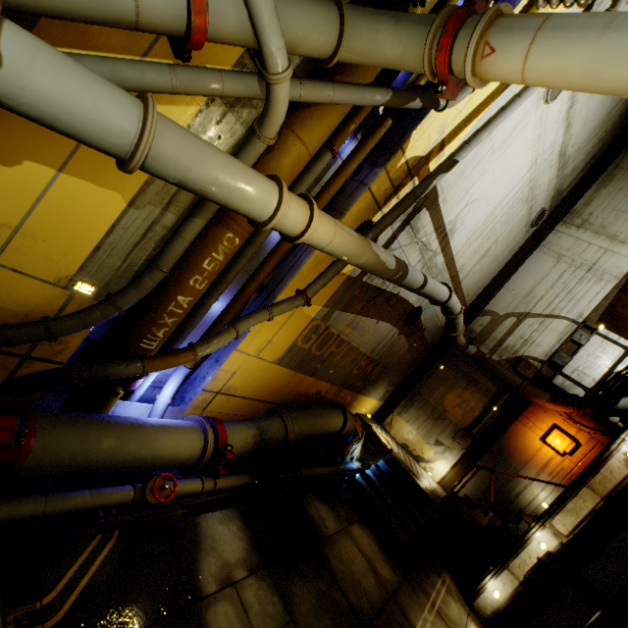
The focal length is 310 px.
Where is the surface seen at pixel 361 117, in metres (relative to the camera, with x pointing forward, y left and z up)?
(5.01, -0.76, 3.14)

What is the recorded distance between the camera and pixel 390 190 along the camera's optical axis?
634cm

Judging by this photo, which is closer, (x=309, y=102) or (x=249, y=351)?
(x=309, y=102)

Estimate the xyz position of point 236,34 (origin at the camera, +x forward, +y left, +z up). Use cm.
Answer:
(288, 71, 256)

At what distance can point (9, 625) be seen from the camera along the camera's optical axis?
270cm

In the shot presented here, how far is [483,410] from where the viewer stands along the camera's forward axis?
468 inches

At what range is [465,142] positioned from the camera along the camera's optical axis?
248 inches

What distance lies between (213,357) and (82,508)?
313 cm

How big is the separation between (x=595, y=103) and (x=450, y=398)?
429 inches

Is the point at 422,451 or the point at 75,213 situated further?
the point at 422,451

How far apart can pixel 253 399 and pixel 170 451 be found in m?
2.89

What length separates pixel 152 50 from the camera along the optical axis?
3.10m

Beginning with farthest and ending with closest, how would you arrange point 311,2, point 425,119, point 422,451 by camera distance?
point 422,451, point 425,119, point 311,2

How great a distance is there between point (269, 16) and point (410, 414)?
13.3 m

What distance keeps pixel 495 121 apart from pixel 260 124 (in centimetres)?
530

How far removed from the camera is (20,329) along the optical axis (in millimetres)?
3535

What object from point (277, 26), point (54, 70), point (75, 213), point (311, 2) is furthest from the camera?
point (75, 213)

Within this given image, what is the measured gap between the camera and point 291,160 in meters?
4.37

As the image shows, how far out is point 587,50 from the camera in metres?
2.42

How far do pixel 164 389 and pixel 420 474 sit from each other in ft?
31.5

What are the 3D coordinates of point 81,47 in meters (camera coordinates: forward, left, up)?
(2.81, 2.08, 2.39)

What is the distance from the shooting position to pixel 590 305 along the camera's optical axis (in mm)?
11453

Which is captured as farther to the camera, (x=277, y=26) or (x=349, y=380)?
(x=349, y=380)
